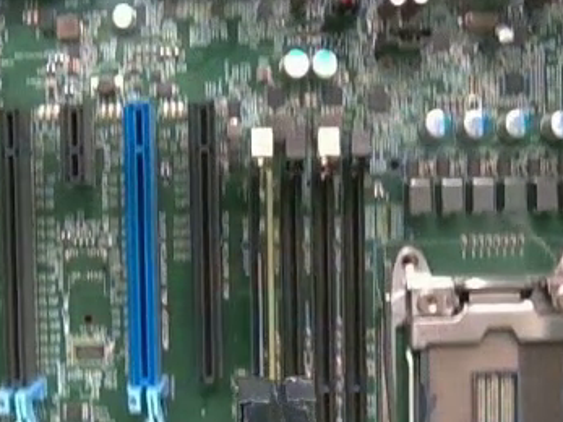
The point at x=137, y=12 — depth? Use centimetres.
About 20.9 cm.
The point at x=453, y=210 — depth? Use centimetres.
It's 21.4 cm away.
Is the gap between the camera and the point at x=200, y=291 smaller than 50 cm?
Yes
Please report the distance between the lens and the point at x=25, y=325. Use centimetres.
That's 20.4 cm.
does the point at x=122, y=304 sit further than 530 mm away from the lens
No
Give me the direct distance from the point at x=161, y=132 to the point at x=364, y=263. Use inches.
I get 3.2 in.
